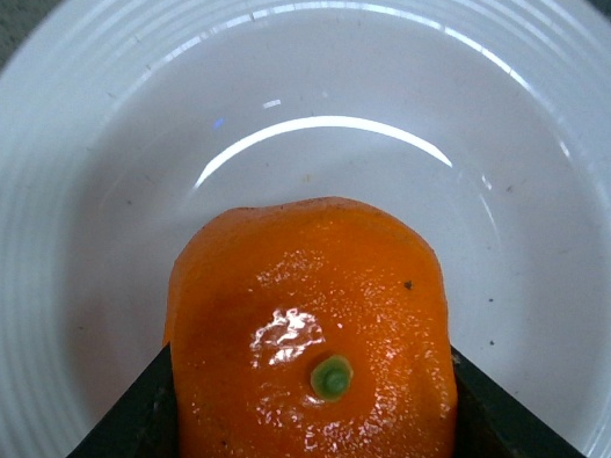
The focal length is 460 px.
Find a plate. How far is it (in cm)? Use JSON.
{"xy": [466, 108], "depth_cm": 15.5}
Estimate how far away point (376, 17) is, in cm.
14.6
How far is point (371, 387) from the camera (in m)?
0.078
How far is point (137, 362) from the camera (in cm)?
13.9
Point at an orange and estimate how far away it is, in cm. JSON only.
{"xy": [297, 296], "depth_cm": 7.9}
